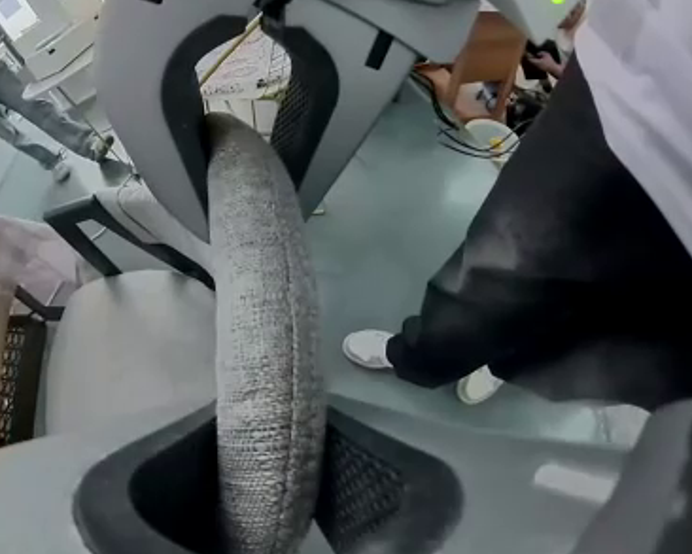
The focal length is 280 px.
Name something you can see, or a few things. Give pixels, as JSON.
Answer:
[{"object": "thin curved backrest", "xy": [265, 328]}]

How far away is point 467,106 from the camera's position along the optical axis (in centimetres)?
154.7

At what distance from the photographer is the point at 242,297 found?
0.271 ft

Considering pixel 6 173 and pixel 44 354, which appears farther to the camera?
pixel 6 173

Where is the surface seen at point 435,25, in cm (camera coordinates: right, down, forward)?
(3.2, -7.4, 7.0)

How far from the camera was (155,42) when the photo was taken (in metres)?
0.05

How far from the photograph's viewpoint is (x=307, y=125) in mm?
93

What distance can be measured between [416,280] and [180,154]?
938 mm

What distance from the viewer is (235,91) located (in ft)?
1.89

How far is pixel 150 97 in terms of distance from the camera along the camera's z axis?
2.30 inches

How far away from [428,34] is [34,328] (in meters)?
0.96

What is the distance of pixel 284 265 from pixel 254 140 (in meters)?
0.06

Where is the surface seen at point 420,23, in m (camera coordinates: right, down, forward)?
(0.027, -0.073, 0.069)

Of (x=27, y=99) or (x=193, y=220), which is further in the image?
(x=27, y=99)

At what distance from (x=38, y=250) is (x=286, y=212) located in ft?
2.34

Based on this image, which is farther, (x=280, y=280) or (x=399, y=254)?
(x=399, y=254)

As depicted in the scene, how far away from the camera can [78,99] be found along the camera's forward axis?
1.44 meters

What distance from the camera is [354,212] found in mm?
1053
